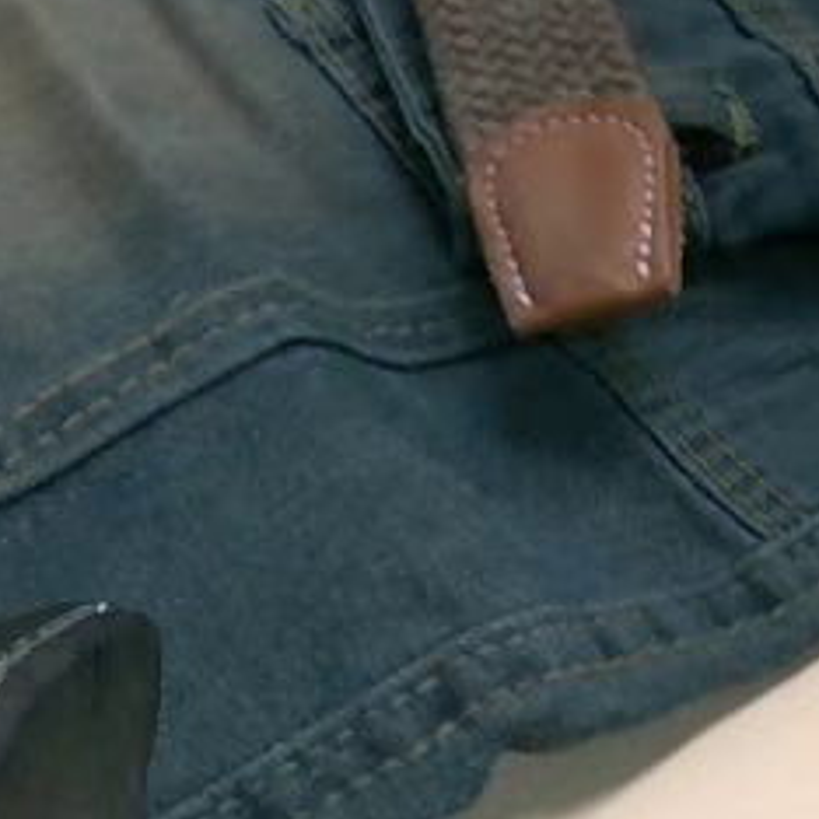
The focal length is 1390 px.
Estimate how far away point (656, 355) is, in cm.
20.2
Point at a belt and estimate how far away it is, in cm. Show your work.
Pixel: (558, 127)
Opposite edges: (427, 55), (613, 4)
Size in the image = sqrt((613 - 427)^2 + (55 - 4)^2) = 193 px
Physical size: about 3.0 cm
Depth = focal length * physical size / size in the image = 1390 * 3.0 / 193 = 21.6 cm
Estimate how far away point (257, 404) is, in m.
0.184
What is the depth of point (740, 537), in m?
0.191
